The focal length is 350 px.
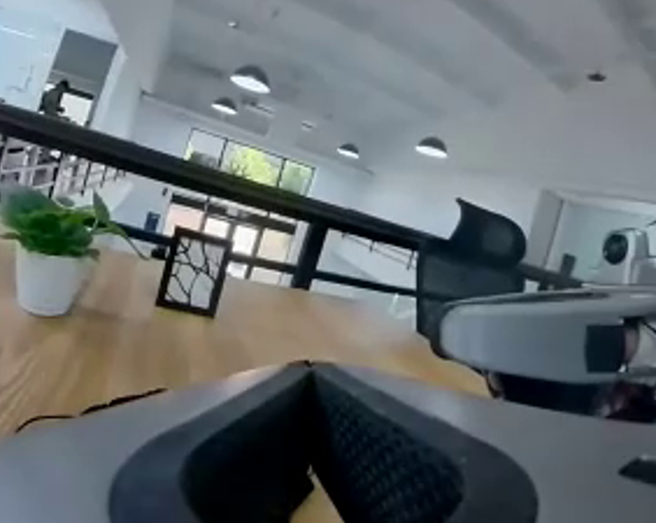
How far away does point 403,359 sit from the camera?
751 millimetres

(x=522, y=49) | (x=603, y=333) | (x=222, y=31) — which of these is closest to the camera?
(x=603, y=333)

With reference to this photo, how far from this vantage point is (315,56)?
182.54 inches

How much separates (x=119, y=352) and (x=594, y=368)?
492 millimetres

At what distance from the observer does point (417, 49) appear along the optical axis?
4.13m

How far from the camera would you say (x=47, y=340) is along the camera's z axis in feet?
1.22

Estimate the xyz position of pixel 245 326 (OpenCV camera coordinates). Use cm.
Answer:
(-15.4, 12.6, 65.7)

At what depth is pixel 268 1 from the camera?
358.9 cm

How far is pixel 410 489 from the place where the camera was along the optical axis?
0.07 metres

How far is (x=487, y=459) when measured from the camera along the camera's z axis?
61 mm

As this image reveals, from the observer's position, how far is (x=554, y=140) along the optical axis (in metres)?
4.78

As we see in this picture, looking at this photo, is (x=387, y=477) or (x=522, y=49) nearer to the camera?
(x=387, y=477)

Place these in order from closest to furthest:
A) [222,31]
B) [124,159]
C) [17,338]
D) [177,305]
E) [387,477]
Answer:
[387,477]
[17,338]
[177,305]
[124,159]
[222,31]

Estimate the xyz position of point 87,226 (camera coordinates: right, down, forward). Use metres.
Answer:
(-0.348, -0.040, 0.444)

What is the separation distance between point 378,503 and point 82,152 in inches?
39.55

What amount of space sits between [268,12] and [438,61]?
7.991 ft

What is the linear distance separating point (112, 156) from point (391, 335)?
85.8cm

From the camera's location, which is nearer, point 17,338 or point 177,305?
point 17,338

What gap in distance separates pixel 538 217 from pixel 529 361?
21.395 feet

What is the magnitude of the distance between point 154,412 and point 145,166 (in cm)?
92.4

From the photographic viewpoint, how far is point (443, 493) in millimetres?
63

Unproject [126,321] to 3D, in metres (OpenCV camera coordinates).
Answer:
(-0.310, 0.103, 0.504)

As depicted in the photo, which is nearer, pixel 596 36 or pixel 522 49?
pixel 596 36
